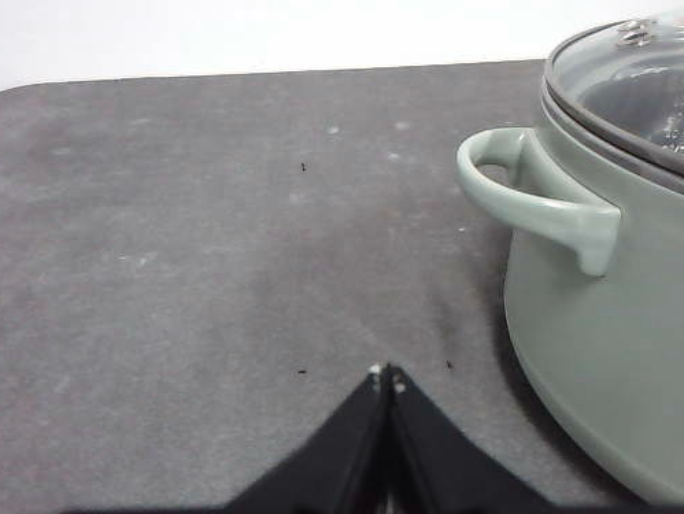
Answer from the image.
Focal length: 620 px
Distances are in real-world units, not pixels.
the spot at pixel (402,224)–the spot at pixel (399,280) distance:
67 millimeters.
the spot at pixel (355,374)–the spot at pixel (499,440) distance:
75 millimeters.
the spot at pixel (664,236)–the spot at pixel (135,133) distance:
504 millimeters.
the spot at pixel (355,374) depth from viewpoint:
301 millimeters.
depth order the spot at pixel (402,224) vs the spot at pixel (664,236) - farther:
The spot at pixel (402,224).
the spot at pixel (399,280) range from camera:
366 millimeters.
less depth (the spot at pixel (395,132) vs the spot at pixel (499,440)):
The spot at pixel (499,440).
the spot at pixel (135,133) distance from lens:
579 millimeters.
